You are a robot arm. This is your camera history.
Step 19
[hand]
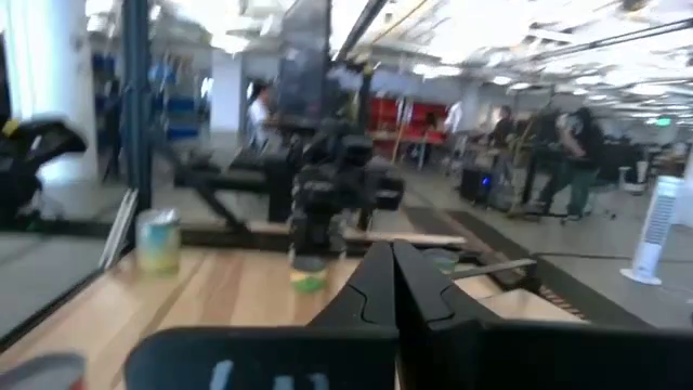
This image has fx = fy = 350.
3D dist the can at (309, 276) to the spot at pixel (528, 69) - 4.96 m.
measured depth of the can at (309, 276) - 0.60 m.
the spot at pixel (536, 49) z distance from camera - 4.49 m.
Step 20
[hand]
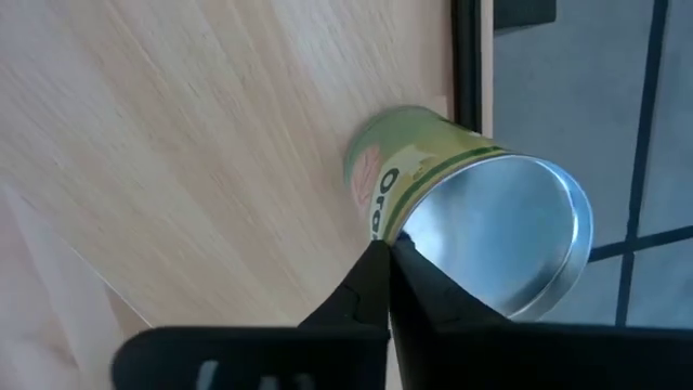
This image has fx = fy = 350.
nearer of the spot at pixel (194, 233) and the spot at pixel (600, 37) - The spot at pixel (194, 233).
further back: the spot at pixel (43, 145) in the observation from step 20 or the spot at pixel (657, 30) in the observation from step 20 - The spot at pixel (657, 30) in the observation from step 20.
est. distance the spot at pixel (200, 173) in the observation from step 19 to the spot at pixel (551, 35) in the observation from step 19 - 4.87 m.
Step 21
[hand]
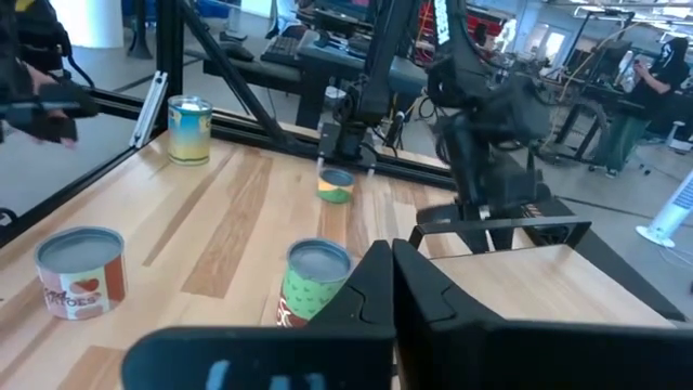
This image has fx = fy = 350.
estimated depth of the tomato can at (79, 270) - 0.29 m.
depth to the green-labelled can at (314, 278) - 0.31 m.
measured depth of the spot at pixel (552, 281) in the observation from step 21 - 0.29 m.
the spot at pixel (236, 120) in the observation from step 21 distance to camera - 0.75 m.
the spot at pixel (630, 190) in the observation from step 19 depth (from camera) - 4.40 m.
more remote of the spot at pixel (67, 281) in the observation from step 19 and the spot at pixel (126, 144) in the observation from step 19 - The spot at pixel (126, 144) in the observation from step 19.
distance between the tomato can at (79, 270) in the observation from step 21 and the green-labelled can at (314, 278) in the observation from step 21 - 0.20 m.
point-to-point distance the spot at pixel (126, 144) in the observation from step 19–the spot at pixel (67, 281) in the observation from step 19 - 0.26 m.
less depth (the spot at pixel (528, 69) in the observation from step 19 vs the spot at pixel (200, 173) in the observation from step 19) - The spot at pixel (200, 173) in the observation from step 19.
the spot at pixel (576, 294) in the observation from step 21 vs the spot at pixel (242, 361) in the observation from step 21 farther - The spot at pixel (576, 294) in the observation from step 21.
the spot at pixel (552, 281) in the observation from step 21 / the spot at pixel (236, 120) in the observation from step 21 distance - 0.66 m.
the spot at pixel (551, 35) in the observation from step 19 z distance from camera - 4.40 m.
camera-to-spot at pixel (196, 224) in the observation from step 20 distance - 0.33 m.
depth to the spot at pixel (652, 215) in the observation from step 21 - 3.30 m.
